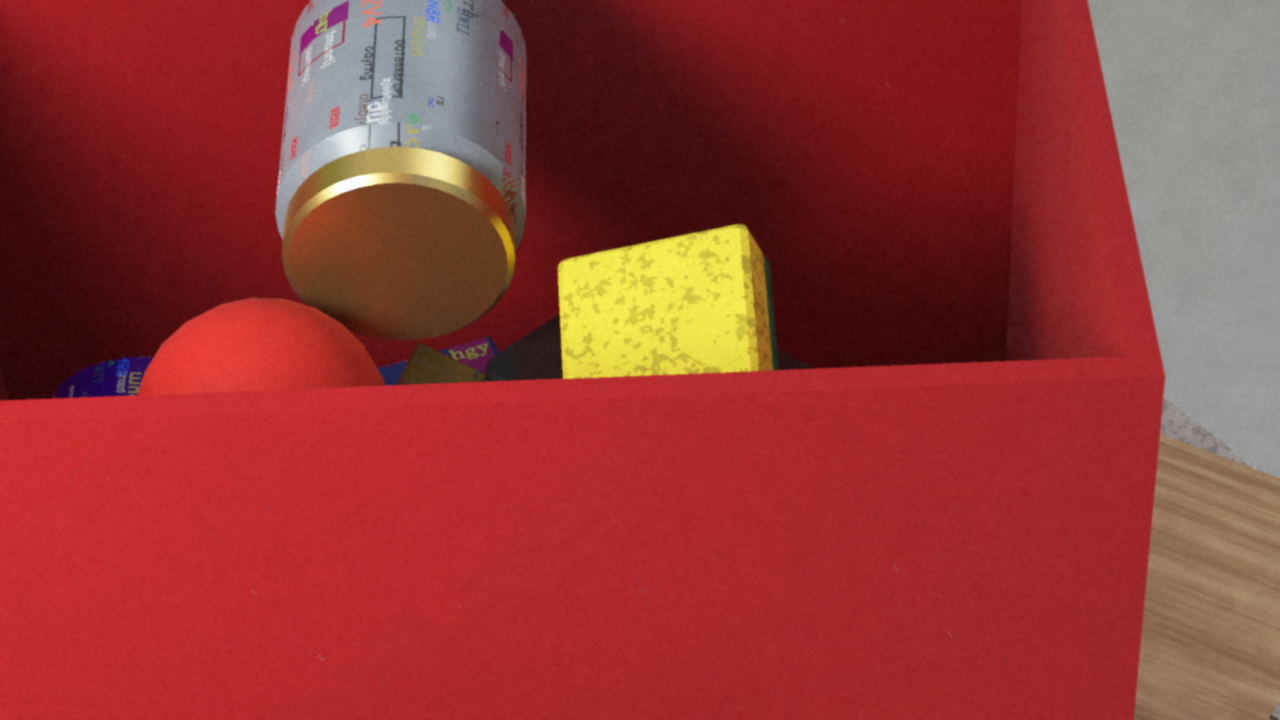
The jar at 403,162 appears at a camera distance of 0.841 m.
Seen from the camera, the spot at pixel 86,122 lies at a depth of 1.002 m.
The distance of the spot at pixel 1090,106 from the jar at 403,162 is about 0.194 m.
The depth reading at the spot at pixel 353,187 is 0.839 m.
